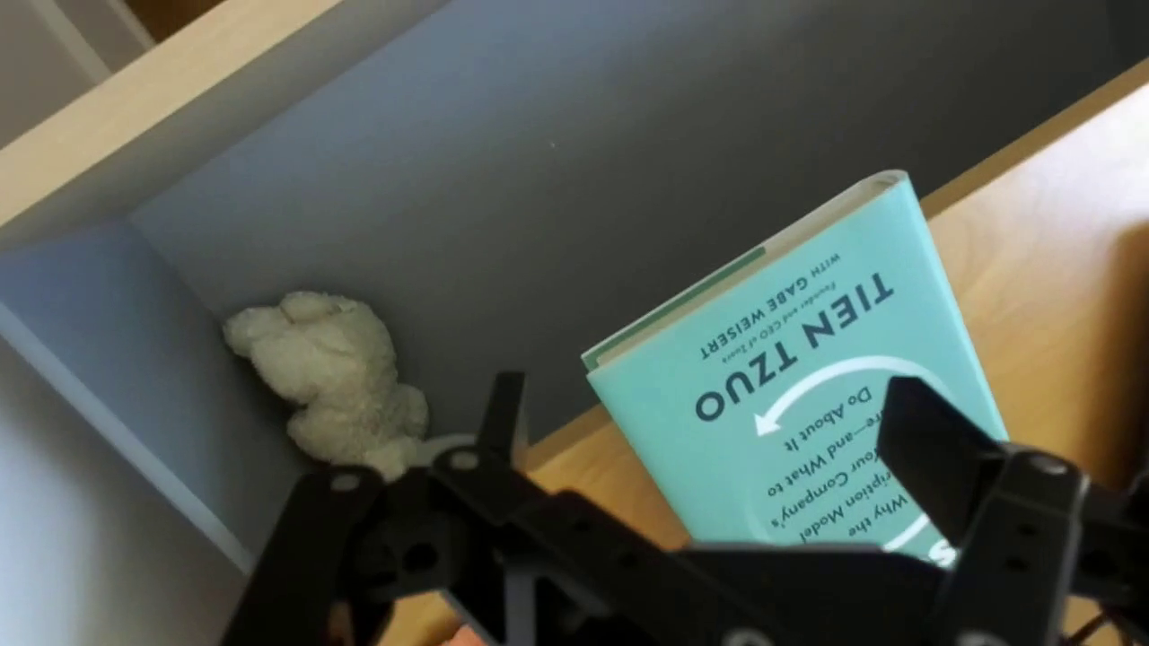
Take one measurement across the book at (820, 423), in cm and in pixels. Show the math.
Real span ≈ 15.8 cm
Edges: (677, 513), (967, 333)
Span in the image = √((967 - 677)² + (513 - 333)²) = 341 px
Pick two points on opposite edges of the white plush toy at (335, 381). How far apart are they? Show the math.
Real span ≈ 8.0 cm
Edges: (298, 407), (392, 343)
Span in the image = √((392 - 298)² + (407 - 343)²) = 114 px
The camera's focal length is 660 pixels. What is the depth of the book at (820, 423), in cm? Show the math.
Depth = focal length × real span / span in the image = 660 × 15.8 / 341 = 30.6 cm
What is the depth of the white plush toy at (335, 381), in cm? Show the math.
Depth = focal length × real span / span in the image = 660 × 8.0 / 114 = 46.3 cm
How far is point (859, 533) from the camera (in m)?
0.329
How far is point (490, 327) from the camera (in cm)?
53.7
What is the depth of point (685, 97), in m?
0.503
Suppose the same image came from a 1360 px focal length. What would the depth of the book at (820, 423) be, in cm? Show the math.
Depth = focal length × real span / span in the image = 1360 × 15.8 / 341 = 63.0 cm
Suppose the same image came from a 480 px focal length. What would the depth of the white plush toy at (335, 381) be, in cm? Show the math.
Depth = focal length × real span / span in the image = 480 × 8.0 / 114 = 33.7 cm
